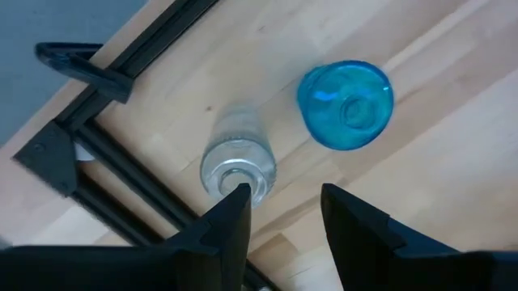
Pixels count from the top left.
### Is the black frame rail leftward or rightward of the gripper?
left

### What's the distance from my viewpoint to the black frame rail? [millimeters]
approx. 261 millimeters

